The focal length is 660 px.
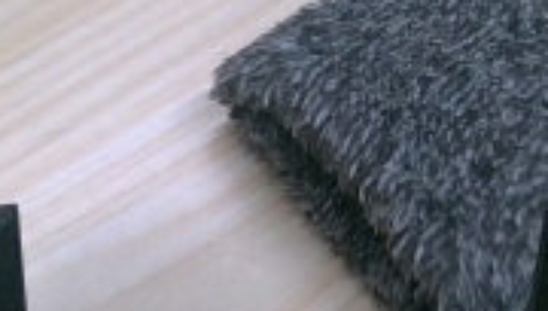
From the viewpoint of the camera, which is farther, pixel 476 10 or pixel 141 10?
pixel 141 10

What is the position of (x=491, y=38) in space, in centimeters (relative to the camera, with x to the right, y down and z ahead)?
(4.8, -2.6, 15.3)

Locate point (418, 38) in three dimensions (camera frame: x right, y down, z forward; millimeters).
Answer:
(31, -25, 149)

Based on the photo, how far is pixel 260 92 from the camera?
0.474ft

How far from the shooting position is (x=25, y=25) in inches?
6.92

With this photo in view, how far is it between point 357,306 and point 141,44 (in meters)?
0.088

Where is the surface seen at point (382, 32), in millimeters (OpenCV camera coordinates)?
(23, -26, 148)

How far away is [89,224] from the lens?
0.484 feet

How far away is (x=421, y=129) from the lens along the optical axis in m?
0.139

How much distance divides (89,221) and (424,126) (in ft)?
0.250

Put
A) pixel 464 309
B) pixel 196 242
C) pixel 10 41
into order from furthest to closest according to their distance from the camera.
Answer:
pixel 10 41 > pixel 196 242 > pixel 464 309

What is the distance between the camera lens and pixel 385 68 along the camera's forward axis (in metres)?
0.144

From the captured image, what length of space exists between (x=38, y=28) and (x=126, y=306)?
8.2 centimetres

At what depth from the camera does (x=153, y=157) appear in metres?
0.159

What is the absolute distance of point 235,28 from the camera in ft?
0.598

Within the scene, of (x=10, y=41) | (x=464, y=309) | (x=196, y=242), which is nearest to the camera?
(x=464, y=309)

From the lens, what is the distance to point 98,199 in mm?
151

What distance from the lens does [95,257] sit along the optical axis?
5.64 inches

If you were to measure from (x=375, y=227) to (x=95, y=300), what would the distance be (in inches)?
2.41

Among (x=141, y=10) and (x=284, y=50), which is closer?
(x=284, y=50)

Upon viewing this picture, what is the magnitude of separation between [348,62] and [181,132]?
4.5cm

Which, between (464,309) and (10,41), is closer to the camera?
(464,309)

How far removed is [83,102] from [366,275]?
81 millimetres
